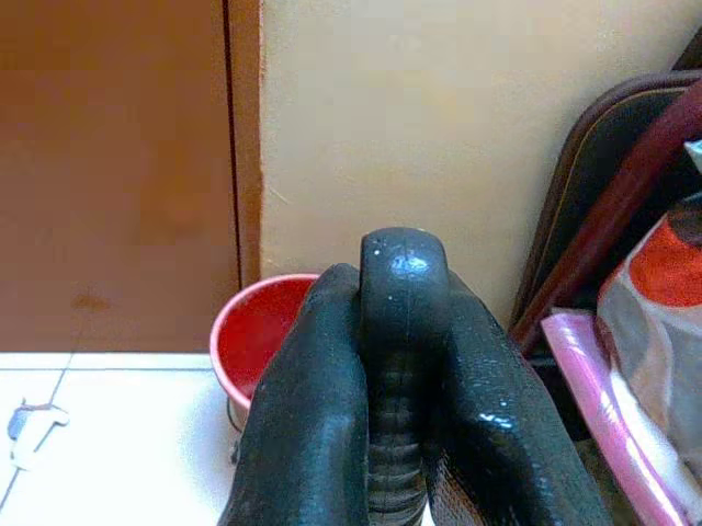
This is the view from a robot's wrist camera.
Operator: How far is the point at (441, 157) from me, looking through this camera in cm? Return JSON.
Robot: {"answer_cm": 64.7}
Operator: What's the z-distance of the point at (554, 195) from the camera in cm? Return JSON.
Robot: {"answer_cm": 63.3}
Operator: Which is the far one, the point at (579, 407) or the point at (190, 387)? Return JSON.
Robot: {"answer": "point at (190, 387)"}
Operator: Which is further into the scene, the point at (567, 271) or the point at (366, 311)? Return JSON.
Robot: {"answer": "point at (567, 271)"}
